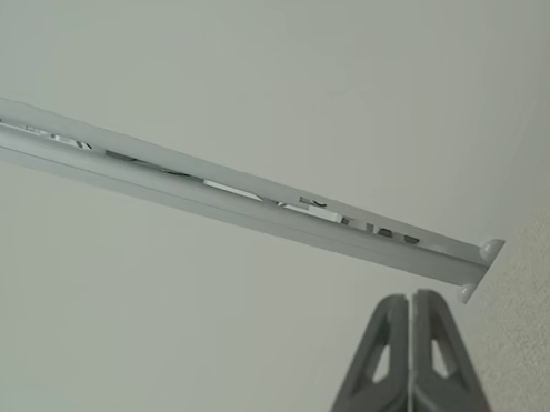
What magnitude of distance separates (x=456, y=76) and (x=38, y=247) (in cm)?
59.0

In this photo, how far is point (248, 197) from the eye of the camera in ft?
2.420

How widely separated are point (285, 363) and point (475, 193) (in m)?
0.410

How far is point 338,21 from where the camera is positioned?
1.976ft

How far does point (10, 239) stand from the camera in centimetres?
81.5

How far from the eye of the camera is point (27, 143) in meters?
0.740

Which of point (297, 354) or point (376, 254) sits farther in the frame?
point (297, 354)

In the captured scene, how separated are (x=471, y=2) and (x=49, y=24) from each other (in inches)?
17.58

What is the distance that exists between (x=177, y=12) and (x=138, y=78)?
91 millimetres

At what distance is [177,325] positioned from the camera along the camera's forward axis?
33.85 inches

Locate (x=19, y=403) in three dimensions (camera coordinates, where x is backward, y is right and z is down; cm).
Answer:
(-100.2, -42.3, 33.5)

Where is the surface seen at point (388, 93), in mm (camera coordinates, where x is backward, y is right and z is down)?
(-632, 128, -129)

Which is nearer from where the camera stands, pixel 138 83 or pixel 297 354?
pixel 138 83

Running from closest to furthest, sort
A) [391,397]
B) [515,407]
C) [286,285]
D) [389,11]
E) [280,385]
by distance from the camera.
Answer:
[391,397] < [515,407] < [389,11] < [286,285] < [280,385]

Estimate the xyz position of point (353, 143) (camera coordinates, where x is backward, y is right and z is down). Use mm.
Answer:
(-671, 94, -76)

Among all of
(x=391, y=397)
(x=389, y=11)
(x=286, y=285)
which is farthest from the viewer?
(x=286, y=285)

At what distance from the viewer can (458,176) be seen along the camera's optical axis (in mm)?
670

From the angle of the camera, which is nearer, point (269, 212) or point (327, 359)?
point (269, 212)

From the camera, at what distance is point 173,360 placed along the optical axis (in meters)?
0.900

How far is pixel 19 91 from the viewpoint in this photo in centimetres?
71.1

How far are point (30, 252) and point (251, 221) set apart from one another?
305mm

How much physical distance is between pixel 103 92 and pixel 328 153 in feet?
0.854

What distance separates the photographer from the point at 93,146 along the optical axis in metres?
0.736
